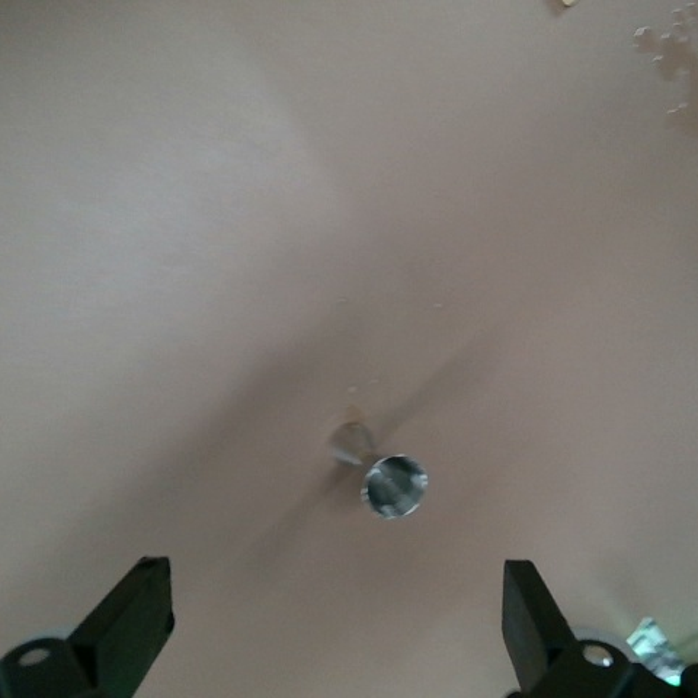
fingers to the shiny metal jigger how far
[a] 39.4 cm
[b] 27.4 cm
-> b
